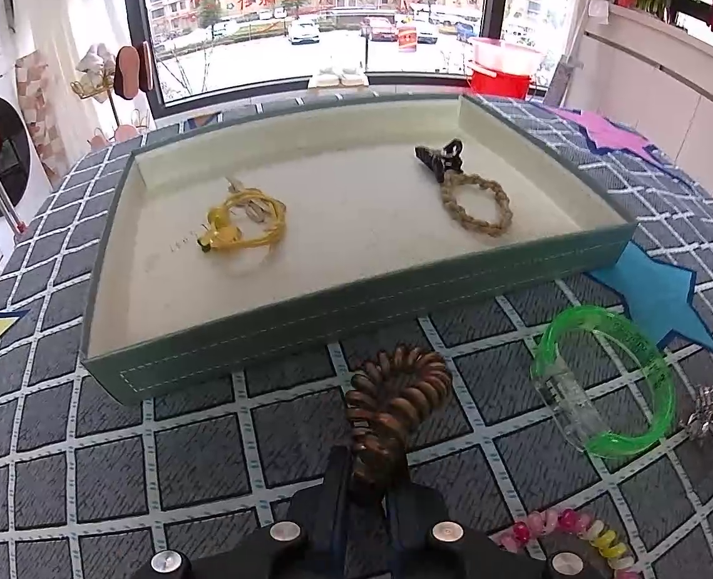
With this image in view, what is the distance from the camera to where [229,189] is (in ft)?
0.828

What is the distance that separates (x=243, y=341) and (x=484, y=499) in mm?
106

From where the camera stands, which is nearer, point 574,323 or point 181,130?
point 574,323

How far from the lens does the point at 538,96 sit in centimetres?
184.7

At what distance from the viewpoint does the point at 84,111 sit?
51.15 inches

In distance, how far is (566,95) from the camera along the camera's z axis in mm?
1775

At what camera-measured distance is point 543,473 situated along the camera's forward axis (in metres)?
0.121

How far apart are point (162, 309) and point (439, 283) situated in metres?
0.134

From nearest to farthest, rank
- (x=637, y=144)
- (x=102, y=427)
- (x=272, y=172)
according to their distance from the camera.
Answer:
(x=102, y=427) < (x=272, y=172) < (x=637, y=144)

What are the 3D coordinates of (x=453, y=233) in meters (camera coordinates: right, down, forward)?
(0.054, -0.033, 0.214)

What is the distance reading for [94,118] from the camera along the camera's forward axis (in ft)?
4.456

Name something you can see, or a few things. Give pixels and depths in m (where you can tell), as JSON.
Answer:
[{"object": "brown spiral hair tie", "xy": [397, 393]}, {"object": "yellow bracelet", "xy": [243, 227]}, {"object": "black clip", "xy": [437, 155], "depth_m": 0.251}, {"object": "green bangle", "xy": [603, 387]}, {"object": "green tray", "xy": [365, 305], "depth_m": 0.152}, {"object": "braided tan bracelet", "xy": [478, 205]}]

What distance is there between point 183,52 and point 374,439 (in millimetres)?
2093

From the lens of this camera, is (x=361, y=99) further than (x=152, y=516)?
Yes

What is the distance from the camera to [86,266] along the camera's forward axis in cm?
21.0

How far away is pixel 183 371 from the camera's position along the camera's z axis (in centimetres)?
14.0

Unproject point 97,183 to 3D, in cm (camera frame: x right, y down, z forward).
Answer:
(-24.0, -11.1, 29.4)

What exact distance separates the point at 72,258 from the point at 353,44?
1.942 metres
